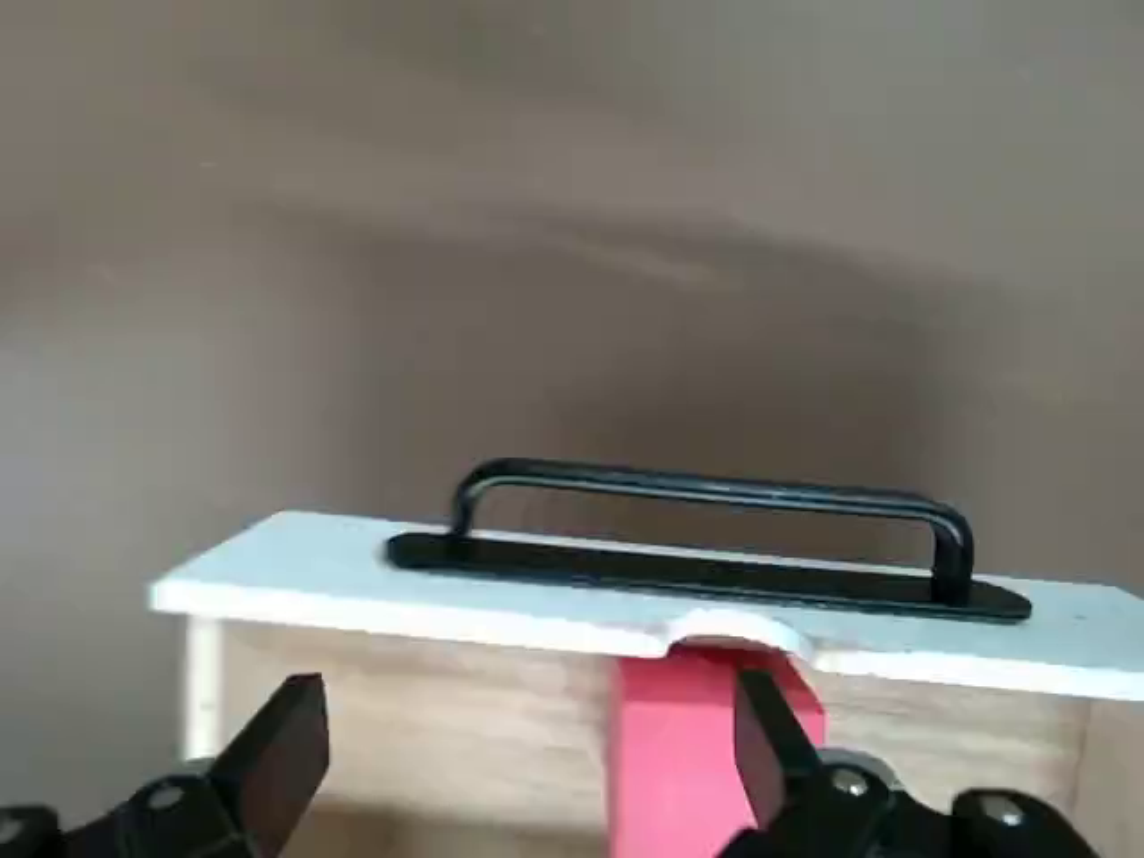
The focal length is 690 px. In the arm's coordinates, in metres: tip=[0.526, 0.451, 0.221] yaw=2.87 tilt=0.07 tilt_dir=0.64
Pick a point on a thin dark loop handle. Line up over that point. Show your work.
Thin dark loop handle: at (715, 519)
Spot straight below the gripper: (549, 607)
Gap right in the picture: about 0.074 m
Gap up in the picture: about -0.029 m (measured parallel to the ground, though from here the point appears above the landing spot)
Picture right, in the arm's axes = (cos(yaw), sin(yaw)) = (cos(2.87), sin(2.87)) = (-0.963, 0.268)
Picture up, in the arm's axes = (-sin(yaw), cos(yaw)) = (-0.268, -0.963)
Move = gap right * picture right + gap up * picture up = 0.074 * (-0.963, 0.268) + (-0.029) * (-0.268, -0.963) = (-0.063, 0.048) m
Target = tip + move = (0.526, 0.451) + (-0.063, 0.048) = (0.463, 0.499) m
Distance to move = sqrt((-0.063)^2 + 0.048^2) = 0.079 m
Lined up before moving (within 0.02 m)? 0.079 >= 0.02, so no
